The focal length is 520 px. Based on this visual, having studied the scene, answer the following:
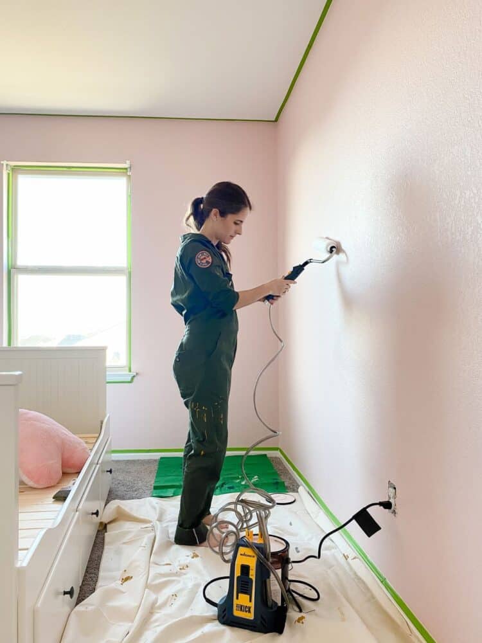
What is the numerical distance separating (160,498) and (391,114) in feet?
6.53

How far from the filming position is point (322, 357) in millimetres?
2357

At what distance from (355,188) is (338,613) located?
1.39 m

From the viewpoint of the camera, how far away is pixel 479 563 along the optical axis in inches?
43.1

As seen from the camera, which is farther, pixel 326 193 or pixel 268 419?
pixel 268 419

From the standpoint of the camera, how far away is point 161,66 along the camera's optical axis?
9.21 feet

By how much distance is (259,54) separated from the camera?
8.85 feet

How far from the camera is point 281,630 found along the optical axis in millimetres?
1373

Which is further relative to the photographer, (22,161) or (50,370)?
(22,161)

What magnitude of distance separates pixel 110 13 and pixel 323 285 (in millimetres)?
1563

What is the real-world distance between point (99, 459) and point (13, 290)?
1.68 m

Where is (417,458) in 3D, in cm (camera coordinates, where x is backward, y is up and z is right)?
(-139, -37, 47)

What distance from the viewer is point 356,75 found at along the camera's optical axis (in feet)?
6.18

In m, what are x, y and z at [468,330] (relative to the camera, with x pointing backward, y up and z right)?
(-1.14, -0.02, 0.50)

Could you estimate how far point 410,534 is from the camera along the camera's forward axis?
142cm

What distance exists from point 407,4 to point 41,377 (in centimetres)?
208

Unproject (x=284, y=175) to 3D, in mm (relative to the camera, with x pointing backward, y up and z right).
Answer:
(-3279, 930, 276)

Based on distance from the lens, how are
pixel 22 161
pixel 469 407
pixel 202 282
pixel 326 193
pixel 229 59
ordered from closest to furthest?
pixel 469 407 < pixel 202 282 < pixel 326 193 < pixel 229 59 < pixel 22 161

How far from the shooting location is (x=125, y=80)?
2.97m

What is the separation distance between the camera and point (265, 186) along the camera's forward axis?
3.54 m

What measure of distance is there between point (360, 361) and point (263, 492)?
0.61m

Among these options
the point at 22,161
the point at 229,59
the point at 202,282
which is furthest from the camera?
the point at 22,161

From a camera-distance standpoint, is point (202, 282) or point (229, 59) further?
point (229, 59)
